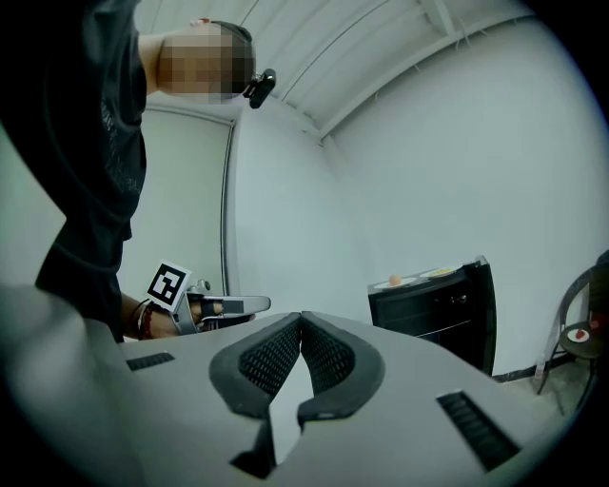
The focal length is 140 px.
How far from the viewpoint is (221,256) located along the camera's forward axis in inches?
26.94

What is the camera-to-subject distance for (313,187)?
1.138 metres

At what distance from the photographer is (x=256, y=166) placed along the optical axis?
844 millimetres

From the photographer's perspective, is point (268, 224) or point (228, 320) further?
point (268, 224)

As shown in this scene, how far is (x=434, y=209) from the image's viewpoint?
779mm

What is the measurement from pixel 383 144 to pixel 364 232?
843 millimetres

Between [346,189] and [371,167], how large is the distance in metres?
0.313

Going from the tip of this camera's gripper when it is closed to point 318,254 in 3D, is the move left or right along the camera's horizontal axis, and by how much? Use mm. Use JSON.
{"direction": "right", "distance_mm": 94}

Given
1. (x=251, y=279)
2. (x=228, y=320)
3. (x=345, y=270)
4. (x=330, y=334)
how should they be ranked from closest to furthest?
(x=330, y=334), (x=228, y=320), (x=251, y=279), (x=345, y=270)

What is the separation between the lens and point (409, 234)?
917 mm

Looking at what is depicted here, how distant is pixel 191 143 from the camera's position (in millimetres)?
746

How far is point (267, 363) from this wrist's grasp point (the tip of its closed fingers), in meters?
0.044

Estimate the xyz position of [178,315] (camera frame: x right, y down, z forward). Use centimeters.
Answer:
(-17.3, 9.7, 14.6)

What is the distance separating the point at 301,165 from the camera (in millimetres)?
1155

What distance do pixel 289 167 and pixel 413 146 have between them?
102.4 cm

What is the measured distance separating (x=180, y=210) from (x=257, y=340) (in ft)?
2.863

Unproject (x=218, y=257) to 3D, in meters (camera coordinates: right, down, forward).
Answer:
(-0.447, 0.067, 0.675)

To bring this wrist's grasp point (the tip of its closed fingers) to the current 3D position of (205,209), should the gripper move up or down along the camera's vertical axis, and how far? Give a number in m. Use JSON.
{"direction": "up", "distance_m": 0.249}

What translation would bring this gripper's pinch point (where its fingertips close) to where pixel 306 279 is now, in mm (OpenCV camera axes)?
(19, 143, 686)

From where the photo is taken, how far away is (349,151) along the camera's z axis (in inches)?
52.30

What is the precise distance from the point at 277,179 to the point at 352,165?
85.2cm

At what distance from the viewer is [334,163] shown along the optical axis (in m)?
1.446

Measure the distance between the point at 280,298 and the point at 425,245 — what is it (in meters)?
1.005

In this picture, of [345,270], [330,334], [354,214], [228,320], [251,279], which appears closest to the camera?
[330,334]

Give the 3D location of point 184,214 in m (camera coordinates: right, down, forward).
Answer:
(-0.642, -0.159, 0.622)

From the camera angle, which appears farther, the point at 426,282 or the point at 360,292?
the point at 360,292

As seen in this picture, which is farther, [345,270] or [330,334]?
[345,270]
